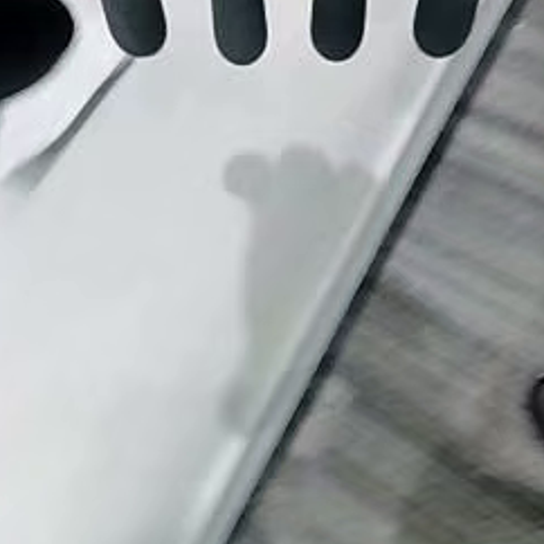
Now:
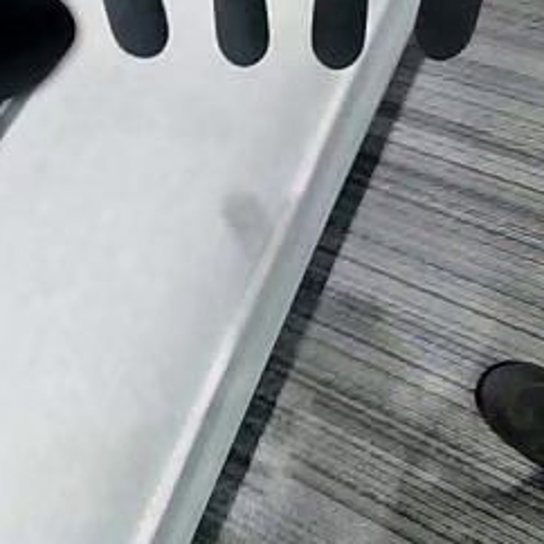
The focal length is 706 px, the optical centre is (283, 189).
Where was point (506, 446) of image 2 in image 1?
out of view
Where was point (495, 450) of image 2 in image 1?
[540, 466]
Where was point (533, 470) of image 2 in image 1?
out of view
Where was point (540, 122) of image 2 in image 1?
out of view
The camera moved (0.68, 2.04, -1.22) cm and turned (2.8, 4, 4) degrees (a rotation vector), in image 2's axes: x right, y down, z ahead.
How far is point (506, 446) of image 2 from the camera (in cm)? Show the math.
Match in image 1: out of view, so can't triangulate
Depth by eye ≈ 53.0 cm
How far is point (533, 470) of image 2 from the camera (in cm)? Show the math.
Match in image 1: out of view, so can't triangulate
Depth by eye ≈ 52.2 cm
